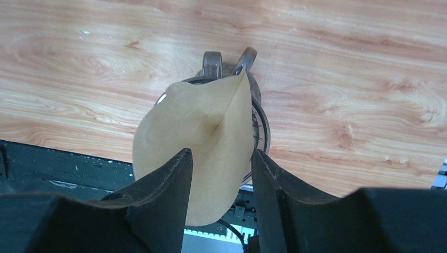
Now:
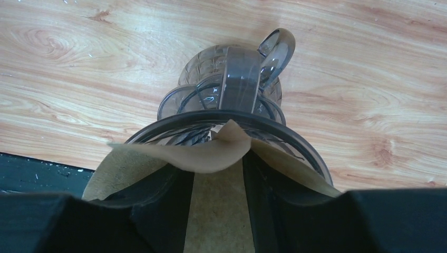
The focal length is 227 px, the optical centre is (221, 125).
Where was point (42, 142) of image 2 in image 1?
[83, 139]
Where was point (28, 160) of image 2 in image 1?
[72, 154]
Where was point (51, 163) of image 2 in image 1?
[88, 156]
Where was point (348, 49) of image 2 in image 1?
[304, 58]
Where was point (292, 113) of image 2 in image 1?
[270, 107]
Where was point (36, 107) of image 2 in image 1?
[82, 111]
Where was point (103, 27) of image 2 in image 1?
[133, 52]
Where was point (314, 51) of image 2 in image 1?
[280, 61]
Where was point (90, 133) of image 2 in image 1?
[120, 130]
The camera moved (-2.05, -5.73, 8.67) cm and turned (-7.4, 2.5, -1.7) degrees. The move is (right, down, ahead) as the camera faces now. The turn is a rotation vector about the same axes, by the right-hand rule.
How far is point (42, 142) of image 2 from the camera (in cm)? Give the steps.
Match in image 1: (83, 139)
Lens distortion: small
Corrected for the turn = (83, 139) rotated by (7.4, -2.5, 1.7) degrees = (69, 105)
Shift in y = 105 - 142 = -37 px
Pixels from centre = 105 - 125 = -20 px
Depth = (focal length × move down - pixels from centre × move ahead) / shift = (227 × (-5.73) - (-20) × 8.67) / (-37) = (-1300.71 - (-173.4)) / (-37) = -1127.31 / (-37) = 30.5 cm
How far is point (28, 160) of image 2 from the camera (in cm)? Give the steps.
Match in image 1: (72, 154)
Lens distortion: small
Corrected for the turn = (72, 154) rotated by (7.4, -2.5, 1.7) degrees = (58, 120)
Shift in y = 120 - 160 = -40 px
Pixels from centre = 120 - 125 = -5 px
Depth = (focal length × move down - pixels from centre × move ahead) / shift = (227 × (-5.73) - (-5) × 8.67) / (-40) = (-1300.71 - (-43.35)) / (-40) = -1257.36 / (-40) = 31.4 cm
